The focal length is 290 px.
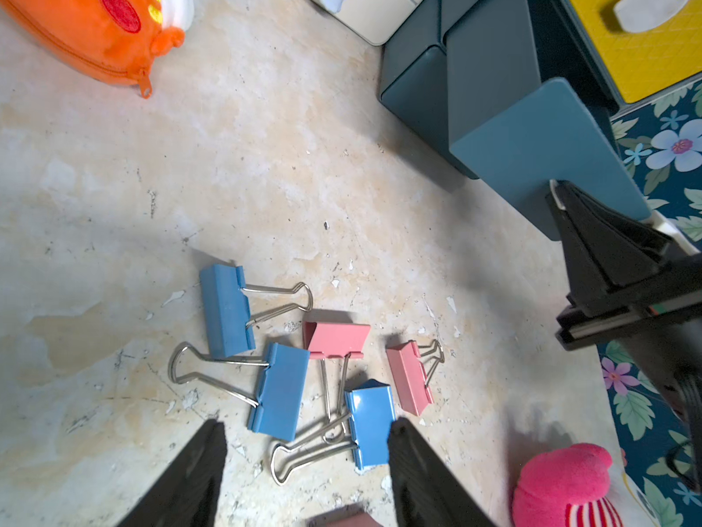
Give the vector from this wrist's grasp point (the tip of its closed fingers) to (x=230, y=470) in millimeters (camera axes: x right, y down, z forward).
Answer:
(-58, 62, 68)

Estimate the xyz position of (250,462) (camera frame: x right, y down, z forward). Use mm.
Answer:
(-61, 113, 170)

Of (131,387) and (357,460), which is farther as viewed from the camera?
(357,460)

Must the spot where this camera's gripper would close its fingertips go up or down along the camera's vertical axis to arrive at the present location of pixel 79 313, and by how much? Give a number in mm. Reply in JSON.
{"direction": "up", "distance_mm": 27}

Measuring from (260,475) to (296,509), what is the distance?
0.03m

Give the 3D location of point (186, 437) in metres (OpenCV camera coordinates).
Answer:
(-0.091, 0.090, 0.151)

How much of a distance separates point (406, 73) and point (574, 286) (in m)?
0.23

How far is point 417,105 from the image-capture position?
335mm

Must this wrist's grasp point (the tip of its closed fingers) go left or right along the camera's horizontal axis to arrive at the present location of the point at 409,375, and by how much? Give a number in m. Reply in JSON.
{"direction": "right", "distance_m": 0.059}

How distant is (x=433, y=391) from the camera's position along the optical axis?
291 millimetres

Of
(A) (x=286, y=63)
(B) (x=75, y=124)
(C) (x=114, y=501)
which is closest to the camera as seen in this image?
(C) (x=114, y=501)

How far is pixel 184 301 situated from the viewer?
0.541 ft

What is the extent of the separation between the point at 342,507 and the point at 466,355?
0.20 metres

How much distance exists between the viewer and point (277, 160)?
9.13 inches

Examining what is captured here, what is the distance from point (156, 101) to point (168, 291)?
120 millimetres

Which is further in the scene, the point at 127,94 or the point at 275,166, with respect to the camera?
the point at 275,166

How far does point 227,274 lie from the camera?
0.17m

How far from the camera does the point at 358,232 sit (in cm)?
27.3

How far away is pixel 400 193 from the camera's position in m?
0.33

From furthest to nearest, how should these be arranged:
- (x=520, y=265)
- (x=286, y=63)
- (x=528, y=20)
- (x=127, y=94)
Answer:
(x=520, y=265) > (x=286, y=63) > (x=528, y=20) > (x=127, y=94)

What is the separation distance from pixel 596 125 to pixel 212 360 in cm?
26.4

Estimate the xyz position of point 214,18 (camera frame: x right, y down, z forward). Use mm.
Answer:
(-109, -183, 222)

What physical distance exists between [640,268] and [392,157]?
0.22 meters

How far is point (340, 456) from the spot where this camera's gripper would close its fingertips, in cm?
14.1

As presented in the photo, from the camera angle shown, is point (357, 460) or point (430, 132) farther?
point (430, 132)

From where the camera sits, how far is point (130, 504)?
5.10 inches

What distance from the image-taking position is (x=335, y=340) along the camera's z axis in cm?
21.5
